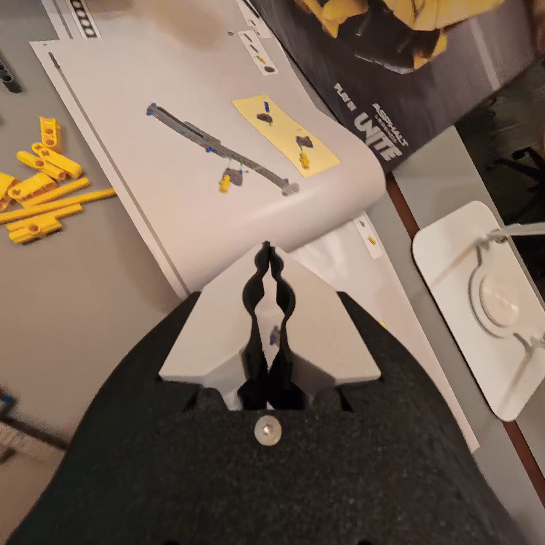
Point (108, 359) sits 5.7 inches from the camera.
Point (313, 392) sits 2.8 inches from the camera.
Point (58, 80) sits 6.5 inches from the camera.
